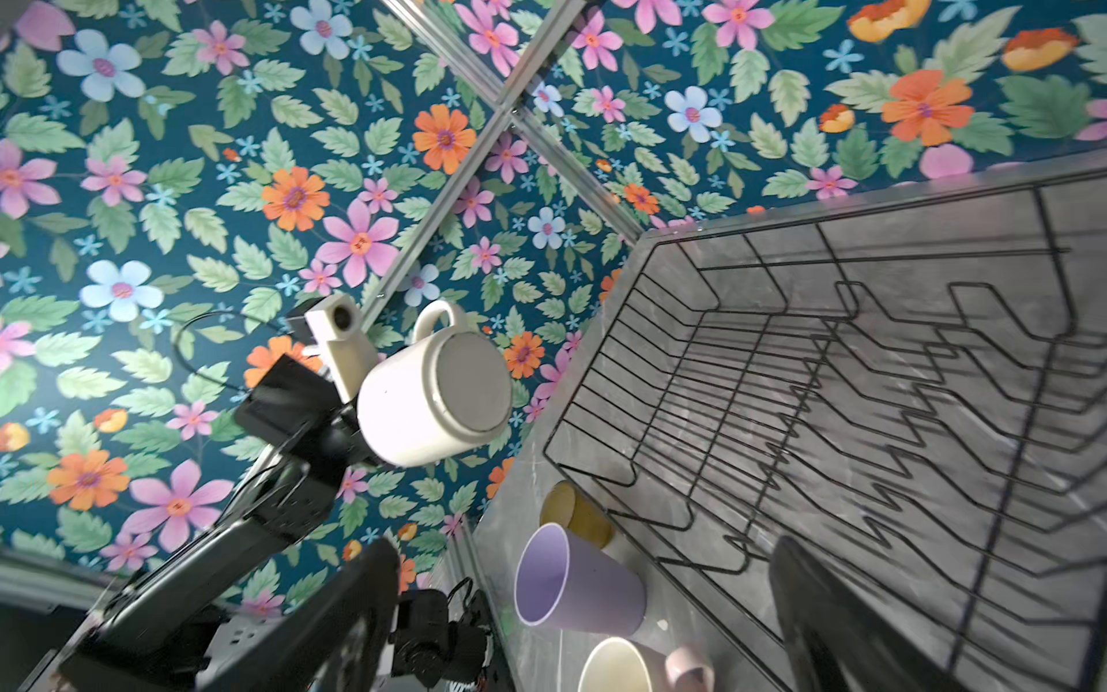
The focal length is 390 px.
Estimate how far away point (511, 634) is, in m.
0.564
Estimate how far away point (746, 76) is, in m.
0.453
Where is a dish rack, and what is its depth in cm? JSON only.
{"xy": [843, 383], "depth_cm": 38.7}
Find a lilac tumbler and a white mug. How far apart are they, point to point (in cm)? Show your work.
Lilac tumbler: pixel (578, 592), depth ≈ 37.3 cm
White mug: pixel (436, 395), depth ≈ 24.8 cm
Gap across the image ≈ 21.6 cm
Depth gap = 37.3 − 24.8 = 12.5 cm
Total distance = √(gap across the image² + depth gap²) = √(21.6² + 12.5²) = 25.0 cm
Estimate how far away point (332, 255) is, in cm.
71.1
